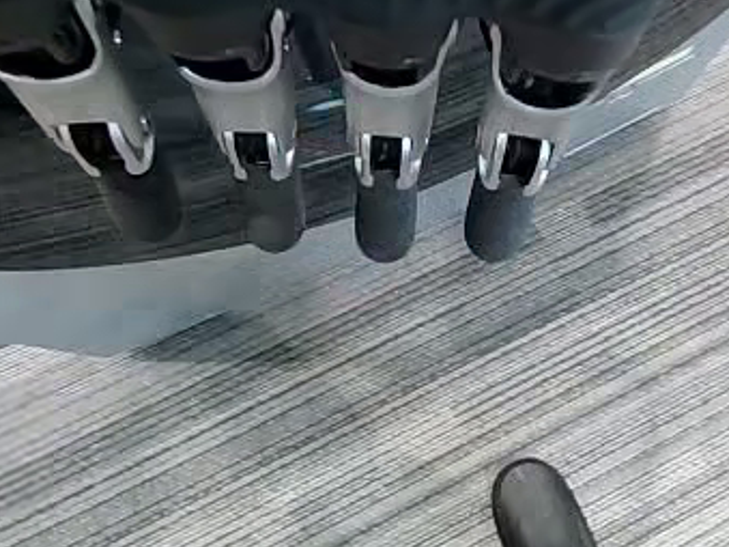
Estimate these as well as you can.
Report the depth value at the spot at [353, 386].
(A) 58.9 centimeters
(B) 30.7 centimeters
(A)
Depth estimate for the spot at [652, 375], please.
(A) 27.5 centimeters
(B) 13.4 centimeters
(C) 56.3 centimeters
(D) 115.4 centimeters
(C)
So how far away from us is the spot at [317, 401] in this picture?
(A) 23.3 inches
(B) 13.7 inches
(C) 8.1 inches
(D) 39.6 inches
(A)
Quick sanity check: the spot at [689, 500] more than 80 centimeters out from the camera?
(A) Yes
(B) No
(B)
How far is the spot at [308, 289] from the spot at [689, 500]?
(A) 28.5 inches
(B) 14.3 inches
(B)
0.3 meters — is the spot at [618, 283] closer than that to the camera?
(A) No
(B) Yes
(A)
